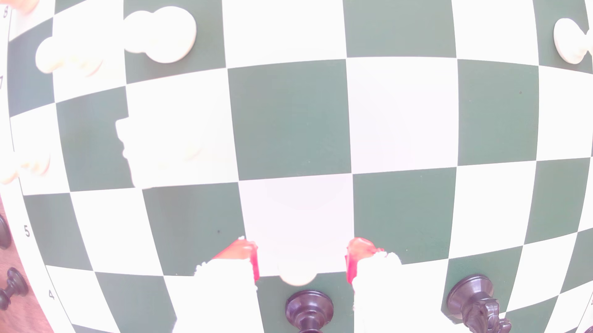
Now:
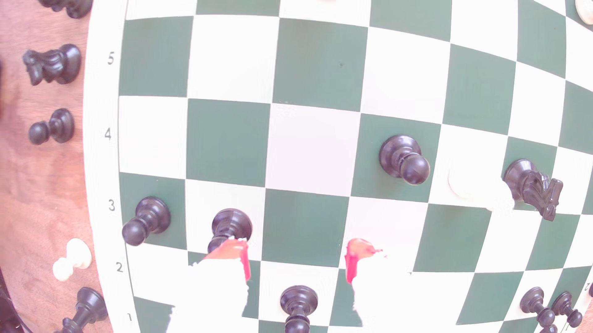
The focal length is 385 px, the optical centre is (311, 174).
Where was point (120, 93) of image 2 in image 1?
[45, 264]
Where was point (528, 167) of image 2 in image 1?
[476, 290]
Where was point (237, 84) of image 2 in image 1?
[127, 261]
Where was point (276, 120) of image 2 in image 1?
[173, 290]
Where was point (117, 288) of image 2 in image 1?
out of view
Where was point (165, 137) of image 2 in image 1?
[92, 302]
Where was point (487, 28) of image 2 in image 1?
[409, 137]
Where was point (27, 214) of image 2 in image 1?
out of view
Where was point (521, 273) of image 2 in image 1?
out of view
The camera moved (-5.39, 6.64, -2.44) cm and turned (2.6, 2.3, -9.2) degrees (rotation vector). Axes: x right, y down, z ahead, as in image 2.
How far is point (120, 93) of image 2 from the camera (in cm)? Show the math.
Same point in image 1: (45, 264)
Lens distortion: too large to triangulate
Estimated depth ≈ 15.4 cm
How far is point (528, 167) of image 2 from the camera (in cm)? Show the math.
Same point in image 1: (476, 290)
Lens distortion: too large to triangulate
Estimated depth ≈ 15.9 cm
